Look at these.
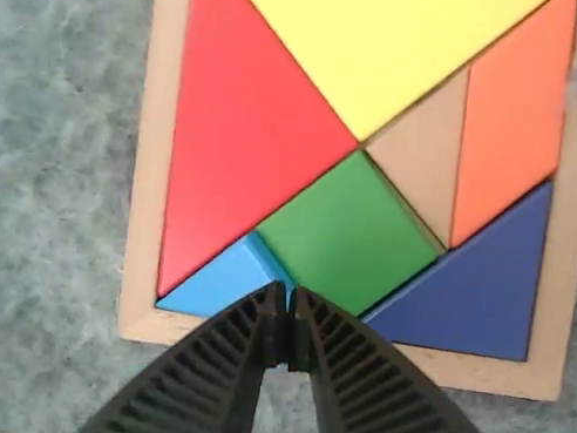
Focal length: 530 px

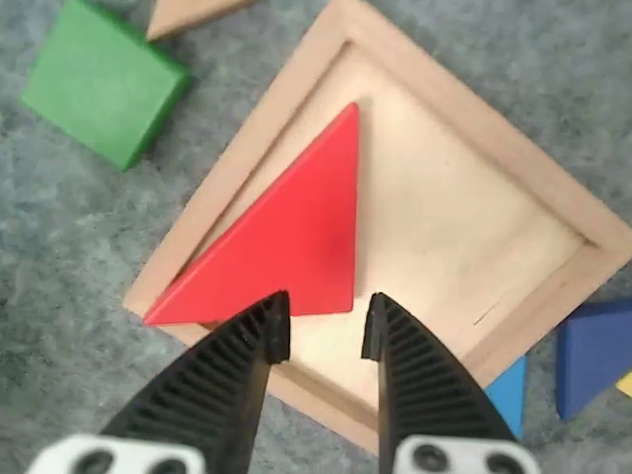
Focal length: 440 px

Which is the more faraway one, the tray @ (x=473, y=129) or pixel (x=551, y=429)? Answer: pixel (x=551, y=429)
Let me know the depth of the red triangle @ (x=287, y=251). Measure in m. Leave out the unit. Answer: 0.153
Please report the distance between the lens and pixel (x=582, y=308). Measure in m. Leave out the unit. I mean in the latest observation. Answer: 0.166
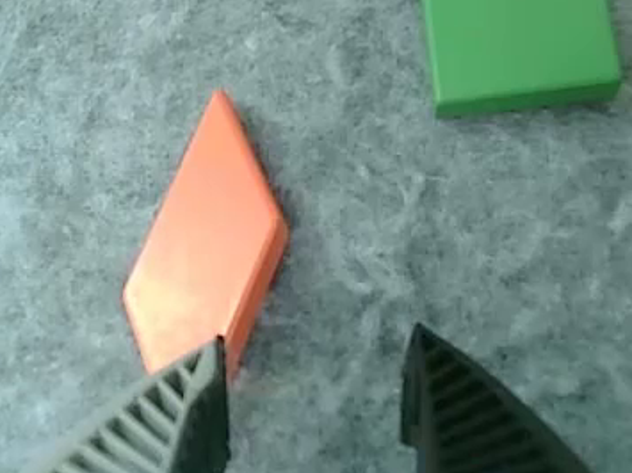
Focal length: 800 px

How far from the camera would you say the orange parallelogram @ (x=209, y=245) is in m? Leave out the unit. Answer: 0.143
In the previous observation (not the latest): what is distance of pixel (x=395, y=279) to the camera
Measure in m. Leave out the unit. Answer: 0.164
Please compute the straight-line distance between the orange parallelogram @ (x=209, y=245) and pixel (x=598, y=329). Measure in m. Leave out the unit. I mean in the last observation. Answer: 0.069
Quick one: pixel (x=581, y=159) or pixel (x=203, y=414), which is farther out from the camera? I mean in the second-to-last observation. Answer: pixel (x=581, y=159)
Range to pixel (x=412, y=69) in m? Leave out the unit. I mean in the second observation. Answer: 0.132
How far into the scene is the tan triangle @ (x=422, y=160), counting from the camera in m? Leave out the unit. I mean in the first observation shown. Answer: 0.149
